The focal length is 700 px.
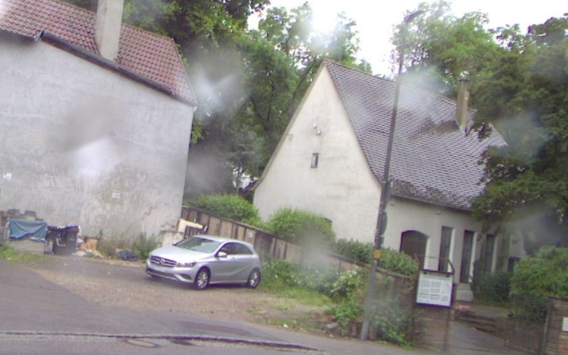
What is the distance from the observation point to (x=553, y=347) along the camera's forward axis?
70.5 feet

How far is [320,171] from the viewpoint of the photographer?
112ft

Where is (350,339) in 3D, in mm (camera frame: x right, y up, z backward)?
(1579, -3860, -17818)

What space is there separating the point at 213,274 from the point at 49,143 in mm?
8951

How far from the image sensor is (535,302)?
23.0m

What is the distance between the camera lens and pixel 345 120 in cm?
3351

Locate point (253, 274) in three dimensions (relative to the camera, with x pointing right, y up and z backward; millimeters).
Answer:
(-946, -2852, -21632)

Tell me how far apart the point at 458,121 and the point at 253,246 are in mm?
20507

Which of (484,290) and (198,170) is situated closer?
(484,290)

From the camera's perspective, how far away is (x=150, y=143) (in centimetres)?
2716

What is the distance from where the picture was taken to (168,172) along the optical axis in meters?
27.7

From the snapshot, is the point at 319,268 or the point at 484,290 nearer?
the point at 319,268

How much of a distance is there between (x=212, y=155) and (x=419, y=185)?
21.0 metres

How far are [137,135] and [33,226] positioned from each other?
6.60 meters

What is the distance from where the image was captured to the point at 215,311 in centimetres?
1673

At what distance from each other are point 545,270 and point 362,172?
34.9 feet

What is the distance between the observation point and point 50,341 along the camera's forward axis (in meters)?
9.27

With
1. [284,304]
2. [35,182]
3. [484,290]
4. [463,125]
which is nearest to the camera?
[284,304]

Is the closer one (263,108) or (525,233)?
(525,233)

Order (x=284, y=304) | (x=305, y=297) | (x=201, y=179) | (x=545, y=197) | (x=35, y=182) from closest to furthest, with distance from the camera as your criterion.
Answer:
1. (x=284, y=304)
2. (x=305, y=297)
3. (x=35, y=182)
4. (x=545, y=197)
5. (x=201, y=179)

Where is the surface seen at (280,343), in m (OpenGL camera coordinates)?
(-0.08, -3.18, -14.10)

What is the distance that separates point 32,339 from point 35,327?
828mm

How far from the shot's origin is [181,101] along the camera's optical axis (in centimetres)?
2803
